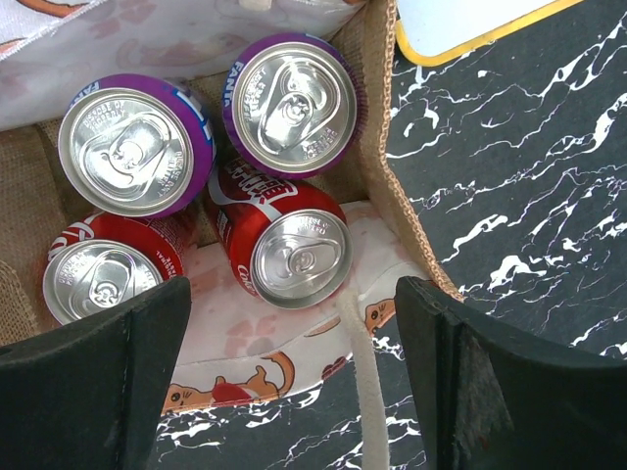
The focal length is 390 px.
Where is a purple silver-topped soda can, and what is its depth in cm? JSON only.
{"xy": [292, 108], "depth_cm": 16.5}
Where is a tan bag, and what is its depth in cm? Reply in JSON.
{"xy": [40, 201], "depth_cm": 20.7}
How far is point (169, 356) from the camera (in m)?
0.13
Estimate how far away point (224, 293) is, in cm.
24.9
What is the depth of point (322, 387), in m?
0.36
